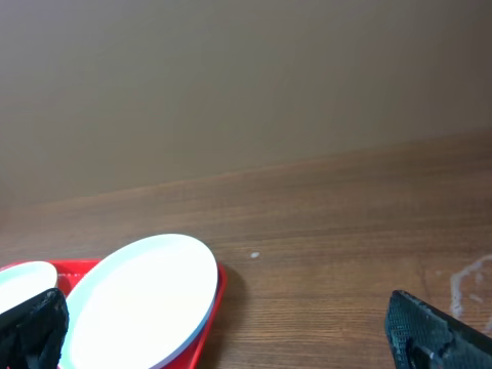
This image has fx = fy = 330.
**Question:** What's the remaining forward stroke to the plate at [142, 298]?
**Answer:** ~21.5cm

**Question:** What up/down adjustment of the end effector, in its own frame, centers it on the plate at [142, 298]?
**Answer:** down 20.3cm

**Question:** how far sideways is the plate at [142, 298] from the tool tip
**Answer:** left 9.6cm

